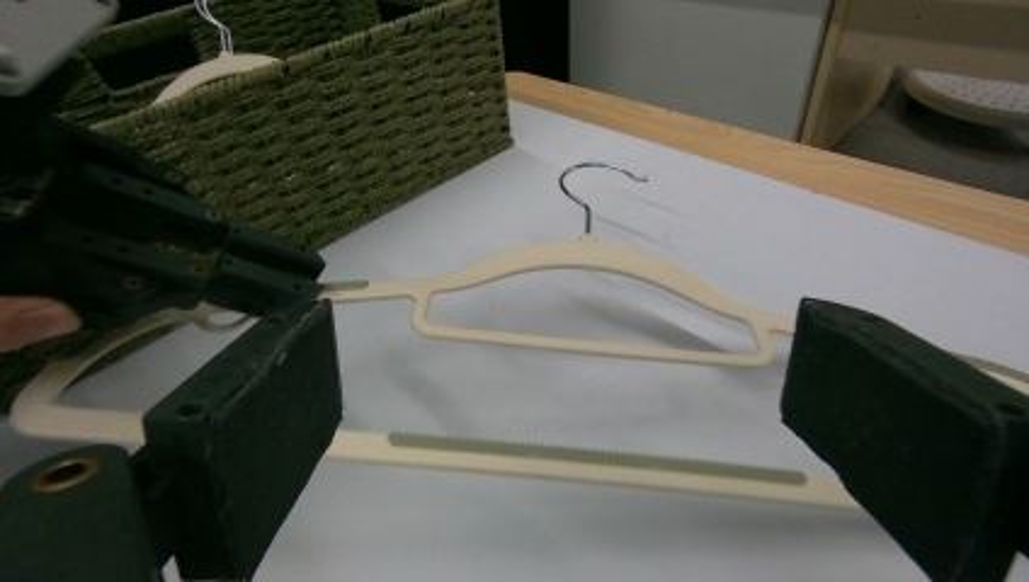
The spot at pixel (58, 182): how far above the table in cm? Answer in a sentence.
Relative to the table, the height of the spot at pixel (58, 182) is 12.9 cm.
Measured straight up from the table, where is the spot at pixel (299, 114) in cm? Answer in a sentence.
Relative to the table, the height of the spot at pixel (299, 114) is 8.8 cm.
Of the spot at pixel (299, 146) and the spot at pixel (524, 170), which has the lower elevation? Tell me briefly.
The one that's lower is the spot at pixel (524, 170).
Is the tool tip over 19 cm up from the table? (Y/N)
N
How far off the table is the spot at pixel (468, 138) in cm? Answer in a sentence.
Relative to the table, the height of the spot at pixel (468, 138) is 2.5 cm.
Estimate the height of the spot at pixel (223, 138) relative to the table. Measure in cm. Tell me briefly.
The spot at pixel (223, 138) is 9.2 cm above the table.
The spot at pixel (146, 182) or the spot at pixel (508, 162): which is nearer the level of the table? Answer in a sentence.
Of the spot at pixel (146, 182) and the spot at pixel (508, 162), the spot at pixel (508, 162) is lower.
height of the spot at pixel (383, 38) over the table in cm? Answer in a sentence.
Measured up from the table, the spot at pixel (383, 38) is at 11.3 cm.
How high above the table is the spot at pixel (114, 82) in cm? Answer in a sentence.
Relative to the table, the height of the spot at pixel (114, 82) is 8.0 cm.
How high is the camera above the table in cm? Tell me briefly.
The camera is 20.4 cm above the table.
